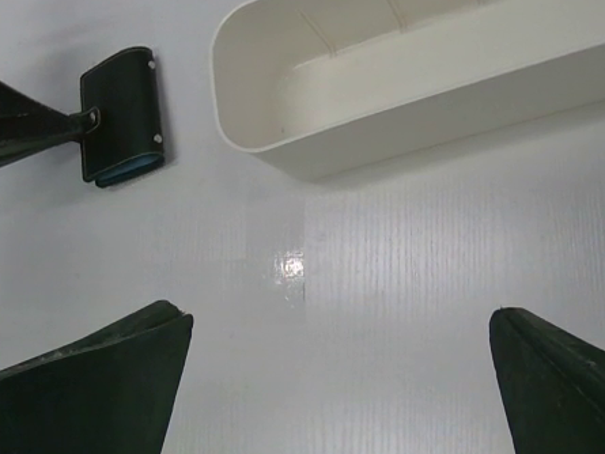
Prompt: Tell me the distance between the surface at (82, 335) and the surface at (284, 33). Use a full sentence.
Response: distance from the surface at (82, 335) to the surface at (284, 33) is roughly 295 millimeters

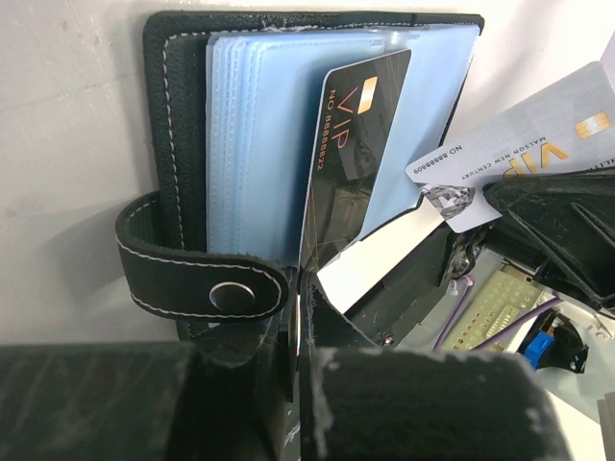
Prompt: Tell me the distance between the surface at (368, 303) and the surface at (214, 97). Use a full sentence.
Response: distance from the surface at (368, 303) to the surface at (214, 97) is roughly 203 millimeters

